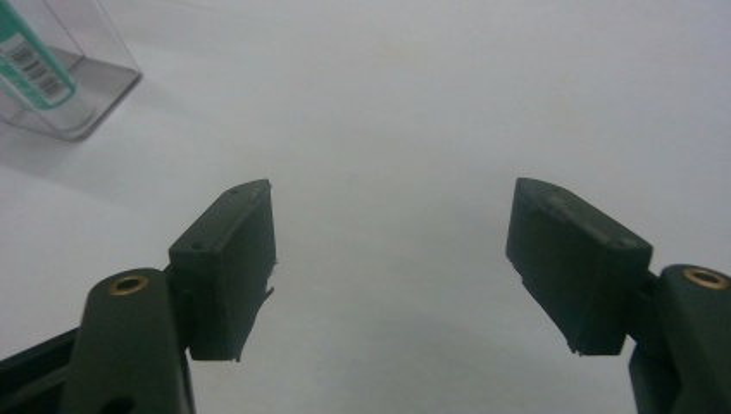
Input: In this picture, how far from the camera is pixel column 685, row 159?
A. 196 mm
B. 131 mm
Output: A
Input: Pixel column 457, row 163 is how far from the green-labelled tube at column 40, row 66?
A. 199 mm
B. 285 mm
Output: A
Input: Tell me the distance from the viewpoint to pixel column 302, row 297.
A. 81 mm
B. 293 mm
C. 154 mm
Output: C
